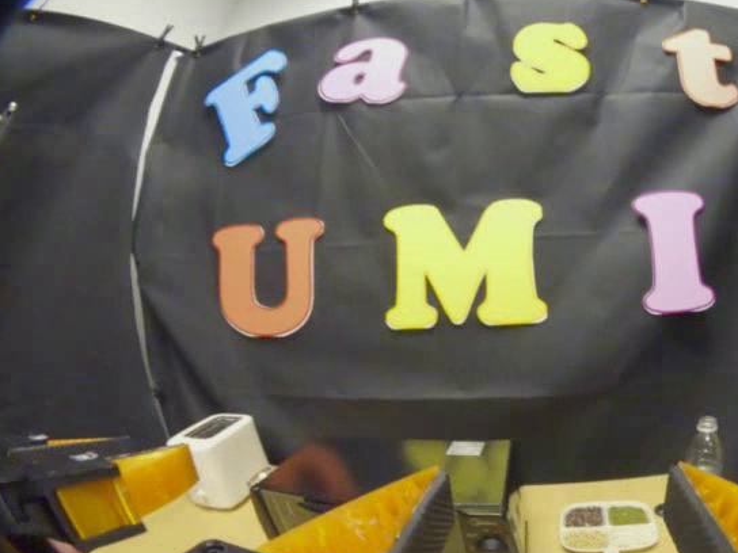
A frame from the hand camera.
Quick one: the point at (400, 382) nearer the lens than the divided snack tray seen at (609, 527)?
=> No.
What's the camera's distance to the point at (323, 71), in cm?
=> ~106.6 cm.
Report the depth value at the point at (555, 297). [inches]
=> ~33.4 in.
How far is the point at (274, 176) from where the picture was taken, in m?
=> ~1.056 m.
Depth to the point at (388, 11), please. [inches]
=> ~40.5 in.
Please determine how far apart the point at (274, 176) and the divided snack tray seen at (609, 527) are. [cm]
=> ~109.9 cm.
